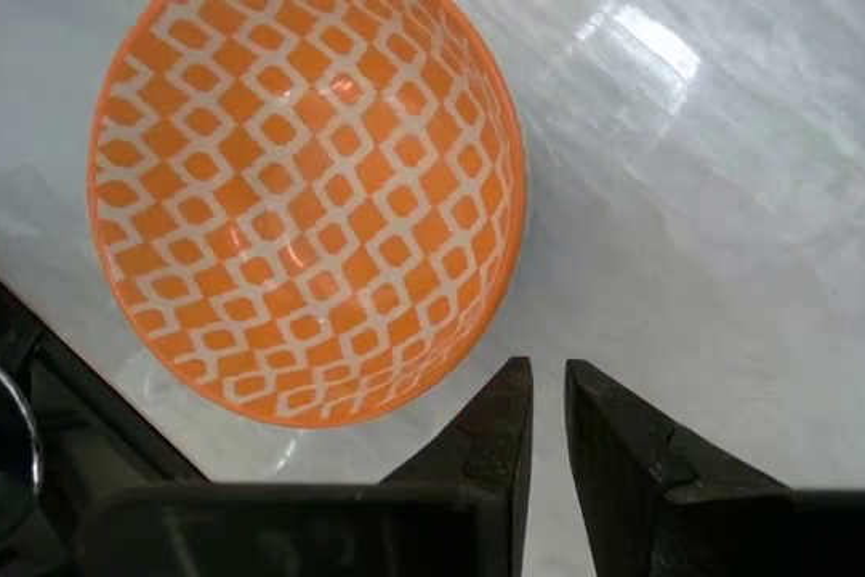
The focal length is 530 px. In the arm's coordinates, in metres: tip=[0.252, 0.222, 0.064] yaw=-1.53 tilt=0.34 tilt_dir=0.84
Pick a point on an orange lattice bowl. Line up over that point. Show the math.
Orange lattice bowl: at (308, 183)
Going straight down, the gripper lands at: (593, 326)
Error right in the picture ≈ -0.095 m
Error up in the picture ≈ 0.048 m
Picture right, in the arm's axes = (cos(yaw), sin(yaw)) = (cos(-1.53), sin(-1.53)) = (0.041, -0.999)
Picture up, in the arm's axes = (-sin(yaw), cos(yaw)) = (0.999, 0.041)
Move = error right * picture right + error up * picture up = -0.095 * (0.041, -0.999) + 0.048 * (0.999, 0.041) = (0.044, 0.097) m
Goal = tip + move = (0.252, 0.222) + (0.044, 0.097) = (0.296, 0.319) m
Length of the move = sqrt(0.044^2 + 0.097^2) = 0.107 m
Already lined up (within 0.02 m)? 0.107 >= 0.02, so no
